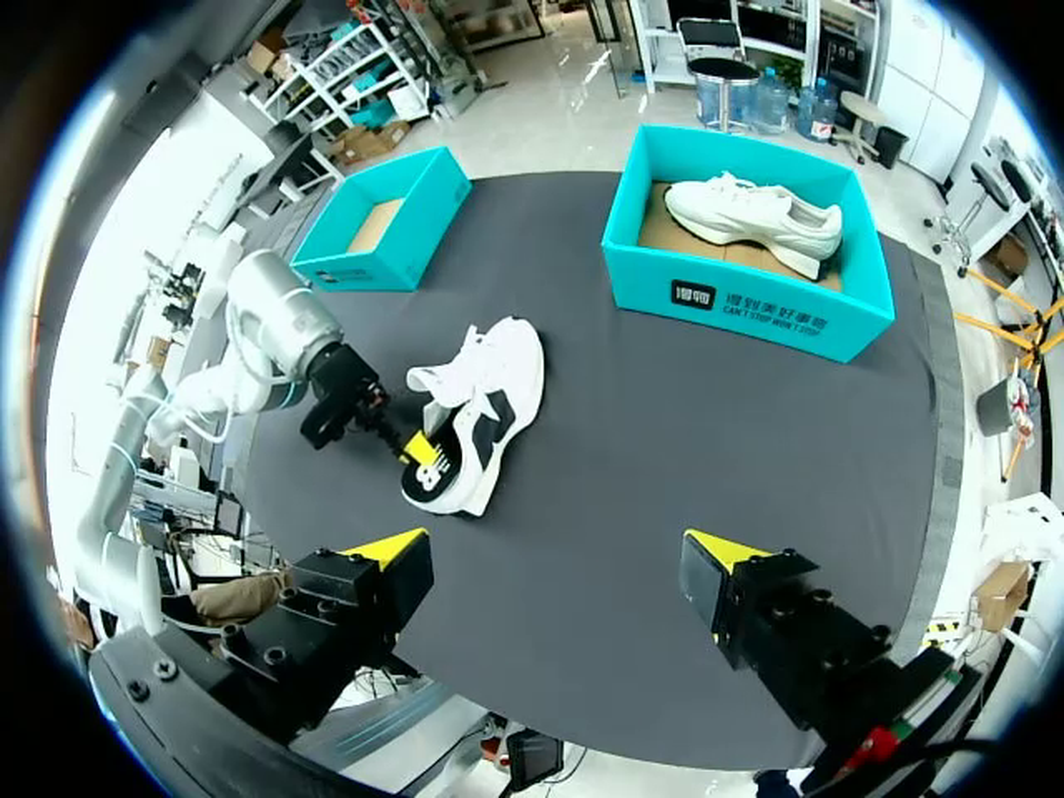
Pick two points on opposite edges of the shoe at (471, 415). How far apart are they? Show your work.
True span ≈ 14.8 cm
Edges: (422, 413), (532, 419)
Span in pixels = √((532 − 422)² + (419 − 413)²) = 110 px
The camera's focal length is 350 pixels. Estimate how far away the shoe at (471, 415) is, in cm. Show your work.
Distance = focal length × true span / span in pixels = 350 × 14.8 / 110 = 47.1 cm
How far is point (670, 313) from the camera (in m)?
0.459
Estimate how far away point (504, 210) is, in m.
0.617
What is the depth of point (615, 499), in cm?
43.3
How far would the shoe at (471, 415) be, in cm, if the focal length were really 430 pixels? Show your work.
Distance = focal length × true span / span in pixels = 430 × 14.8 / 110 = 57.9 cm
